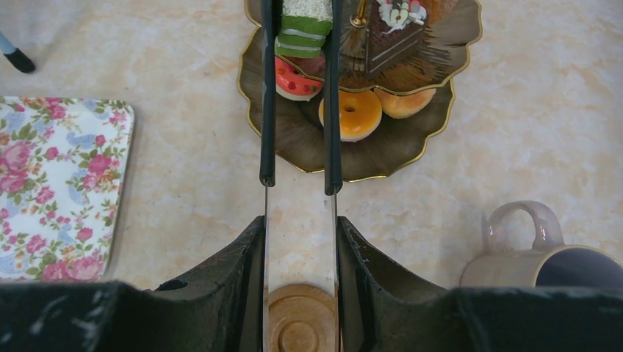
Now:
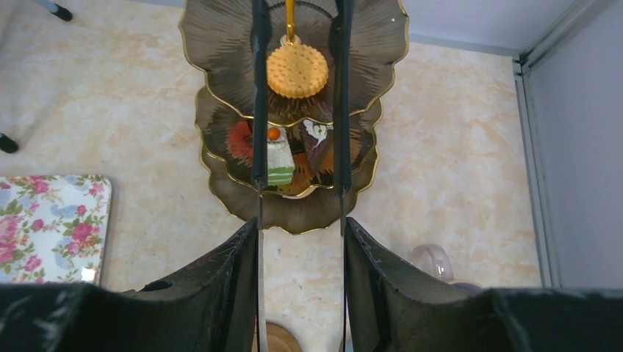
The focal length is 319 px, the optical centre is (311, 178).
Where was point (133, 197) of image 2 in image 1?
[158, 130]
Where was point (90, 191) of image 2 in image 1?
[111, 119]
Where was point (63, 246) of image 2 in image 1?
[78, 178]
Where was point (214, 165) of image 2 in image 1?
[254, 94]
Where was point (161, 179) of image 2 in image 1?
[191, 111]
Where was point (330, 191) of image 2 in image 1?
[389, 136]
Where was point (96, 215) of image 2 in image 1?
[116, 148]
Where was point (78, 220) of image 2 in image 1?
[96, 151]
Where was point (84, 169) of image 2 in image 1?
[106, 95]
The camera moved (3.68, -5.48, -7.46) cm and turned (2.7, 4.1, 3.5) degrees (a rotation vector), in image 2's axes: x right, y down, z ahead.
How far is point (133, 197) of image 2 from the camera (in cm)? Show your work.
Match in image 1: (158, 130)
Lens distortion: small
With the camera's turn undone = (158, 130) rotated by (-2.7, -4.1, -3.5) degrees = (127, 154)
Disparity in y = 154 - 197 = -43 px
Pixels from centre = 154 - 178 = -24 px
Depth = (focal length * move down - pixels from centre * move ahead) / disparity = (319 * (-5.48) - (-24) * (-7.46)) / (-43) = (-1748.12 - 179.04) / (-43) = -1927.16 / (-43) = 44.8 cm
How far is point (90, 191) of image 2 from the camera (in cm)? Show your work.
Match in image 1: (111, 119)
Lens distortion: small
With the camera's turn undone = (111, 119) rotated by (-2.7, -4.1, -3.5) degrees = (76, 145)
Disparity in y = 145 - 191 = -46 px
Pixels from centre = 145 - 178 = -33 px
Depth = (focal length * move down - pixels from centre * move ahead) / disparity = (319 * (-5.48) - (-33) * (-7.46)) / (-46) = (-1748.12 - 246.18) / (-46) = -1994.3 / (-46) = 43.4 cm
